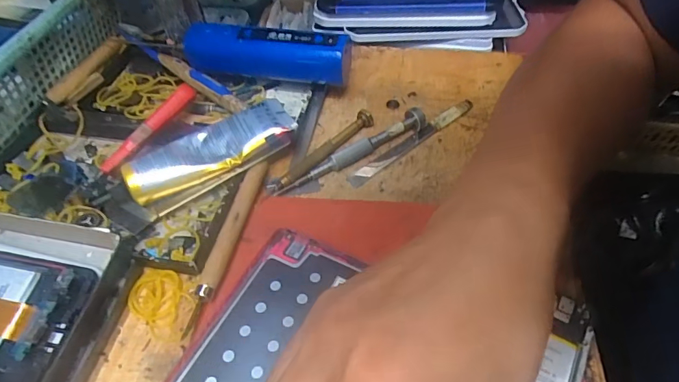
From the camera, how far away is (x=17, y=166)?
30.7cm

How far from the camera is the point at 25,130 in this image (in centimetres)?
32.0

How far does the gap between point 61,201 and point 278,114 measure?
0.496ft

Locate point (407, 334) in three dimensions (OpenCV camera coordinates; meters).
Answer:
(0.023, 0.048, 0.147)

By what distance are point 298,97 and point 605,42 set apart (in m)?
0.219

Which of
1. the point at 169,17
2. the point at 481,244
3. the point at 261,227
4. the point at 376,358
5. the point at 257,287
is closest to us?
the point at 376,358

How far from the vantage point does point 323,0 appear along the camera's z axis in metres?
0.404

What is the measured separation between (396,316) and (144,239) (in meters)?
0.191

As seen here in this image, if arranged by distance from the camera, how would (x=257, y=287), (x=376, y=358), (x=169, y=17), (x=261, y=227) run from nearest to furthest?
(x=376, y=358) < (x=257, y=287) < (x=261, y=227) < (x=169, y=17)

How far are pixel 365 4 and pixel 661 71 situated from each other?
238mm

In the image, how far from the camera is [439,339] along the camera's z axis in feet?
0.478

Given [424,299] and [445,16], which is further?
[445,16]

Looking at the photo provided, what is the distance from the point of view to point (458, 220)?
0.187 m

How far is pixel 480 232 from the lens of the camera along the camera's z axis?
0.580ft

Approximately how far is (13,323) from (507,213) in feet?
0.779

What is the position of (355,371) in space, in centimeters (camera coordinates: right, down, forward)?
(0.5, 5.8, 14.0)

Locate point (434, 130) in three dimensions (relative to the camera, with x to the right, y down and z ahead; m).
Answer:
(0.074, -0.047, 0.338)

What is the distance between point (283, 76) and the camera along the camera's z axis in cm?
34.5

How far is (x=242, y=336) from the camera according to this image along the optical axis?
23.5 centimetres

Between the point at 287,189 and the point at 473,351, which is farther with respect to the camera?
the point at 287,189

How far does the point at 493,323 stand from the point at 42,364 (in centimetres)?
20.4

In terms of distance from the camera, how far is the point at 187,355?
0.228 metres

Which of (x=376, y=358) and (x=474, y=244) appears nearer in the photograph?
(x=376, y=358)
